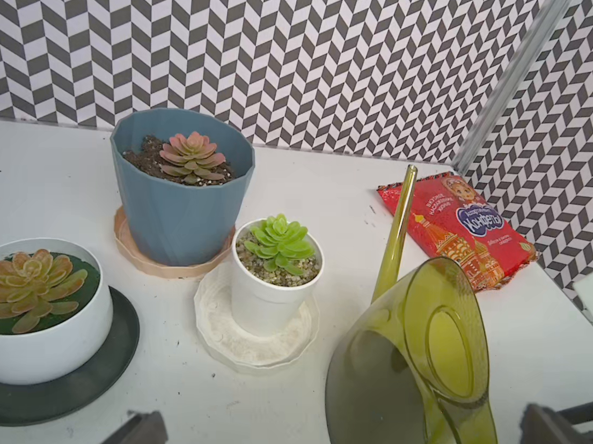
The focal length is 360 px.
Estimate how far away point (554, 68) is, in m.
0.74
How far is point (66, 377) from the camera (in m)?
0.30
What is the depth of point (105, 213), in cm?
45.6
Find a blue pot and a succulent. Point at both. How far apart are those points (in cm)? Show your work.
Blue pot: at (179, 218), depth ≈ 36.3 cm
Succulent: at (190, 153), depth ≈ 39.0 cm
Gap across the image ≈ 6.6 cm
Depth gap = 39.0 - 36.3 = 2.7 cm
Straight-line distance = √(gap across the image² + depth gap²) = √(6.6² + 2.7²) = 7.1 cm
